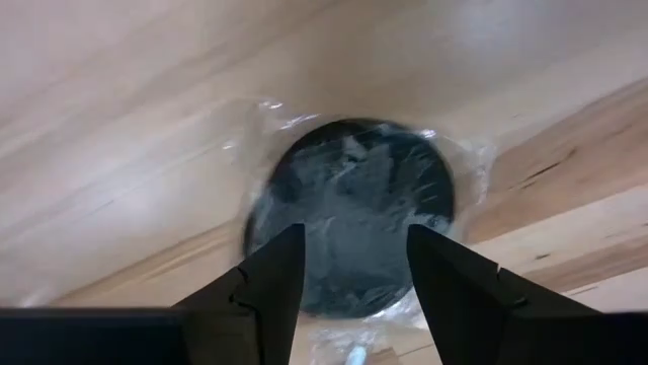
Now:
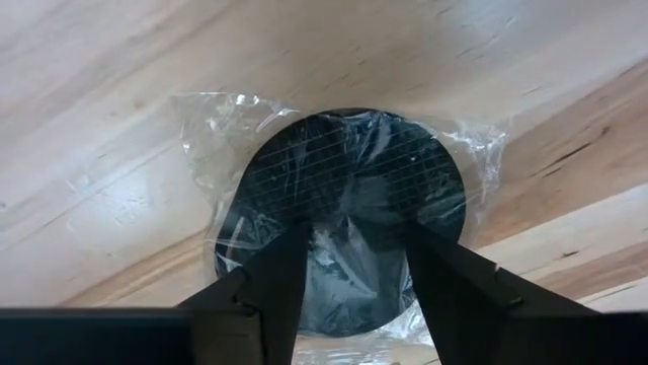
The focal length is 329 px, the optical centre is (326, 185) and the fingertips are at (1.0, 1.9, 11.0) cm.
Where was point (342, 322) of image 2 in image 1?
[343, 306]
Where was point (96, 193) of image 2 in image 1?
[143, 185]
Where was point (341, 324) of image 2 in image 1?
[342, 308]
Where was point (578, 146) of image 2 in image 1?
[550, 164]
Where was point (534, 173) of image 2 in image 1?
[512, 185]
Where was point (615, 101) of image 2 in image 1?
[578, 131]
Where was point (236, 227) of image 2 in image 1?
[261, 216]
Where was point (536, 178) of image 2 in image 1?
[514, 190]
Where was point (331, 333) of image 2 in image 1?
[332, 316]
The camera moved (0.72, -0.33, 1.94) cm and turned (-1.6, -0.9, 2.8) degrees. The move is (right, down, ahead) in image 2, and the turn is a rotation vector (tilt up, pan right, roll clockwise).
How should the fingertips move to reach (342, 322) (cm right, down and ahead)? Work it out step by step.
In image 1: (343, 306)
Lens distortion: small
With the camera's turn undone = (343, 306) rotated by (1.6, 0.9, -2.8) degrees = (354, 295)
Shift in y = 295 - 322 = -27 px
Pixels from centre = 295 - 185 = 110 px
Depth = (focal length × move down - pixels from centre × move ahead) / shift = (329 × (-0.33) - 110 × 1.94) / (-27) = (-108.57 - 213.4) / (-27) = -321.97 / (-27) = 11.9 cm
Right of the camera = (x - centre x) × depth / focal length = (342 - 326) × 11.9 / 329 = 0.6 cm
Down from the camera = (y - centre y) × depth / focal length = (322 - 185) × 11.9 / 329 = 5.0 cm
From the fingertips = (right, down, depth) - fingertips = (0.6, 5.0, 11.9) - (1.0, 1.9, 11.0) = (-0.4, 3.1, 0.9) cm
Between the fingers? no
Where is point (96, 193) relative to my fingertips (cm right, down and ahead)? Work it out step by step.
In image 1: (143, 185)
Lens distortion: small
With the camera's turn undone = (143, 185) rotated by (1.6, 0.9, -2.8) degrees = (150, 185)
Shift in x = 150 - 96 = 54 px
Pixels from centre = 150 - 326 = -176 px
Depth = (focal length × move right - pixels from centre × move ahead) / shift = (329 × 0.72 - (-176) × 1.94) / 54 = (236.88 - (-341.44)) / 54 = 578.32 / 54 = 10.7 cm
Right of the camera = (x - centre x) × depth / focal length = (96 - 326) × 10.7 / 329 = -7.5 cm
Down from the camera = (y - centre y) × depth / focal length = (193 - 185) × 10.7 / 329 = 0.3 cm
From the fingertips = (right, down, depth) - fingertips = (-7.5, 0.3, 10.7) - (1.0, 1.9, 11.0) = (-8.5, -1.6, -0.3) cm
Between the fingers? no
